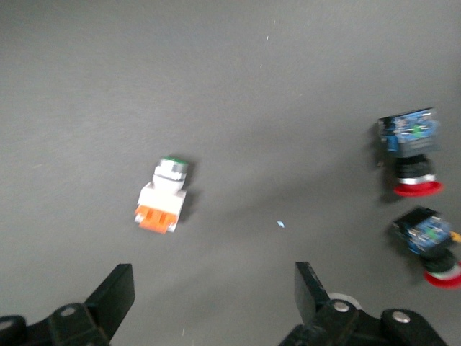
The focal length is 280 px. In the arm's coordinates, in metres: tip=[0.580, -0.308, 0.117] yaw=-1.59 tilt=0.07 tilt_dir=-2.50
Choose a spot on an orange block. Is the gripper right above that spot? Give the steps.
Orange block: at (157, 220)
Where the gripper would land: (217, 221)
Offset right in the picture ≈ -0.052 m
Offset up in the picture ≈ 0.012 m
Picture right, in the arm's axes = (cos(yaw), sin(yaw)) = (cos(-1.59), sin(-1.59)) = (-0.019, -1.000)
Picture up, in the arm's axes = (-sin(yaw), cos(yaw)) = (1.000, -0.019)
Move = offset right × picture right + offset up × picture up = -0.052 × (-0.019, -1.000) + 0.012 × (1.000, -0.019) = (0.013, 0.052) m
Target = tip + move = (0.580, -0.308) + (0.013, 0.052) = (0.593, -0.256) m
Length of the move = √(0.013² + 0.052²) = 0.054 m
Lined up (within 0.02 m)? 0.054 ≥ 0.02, so no
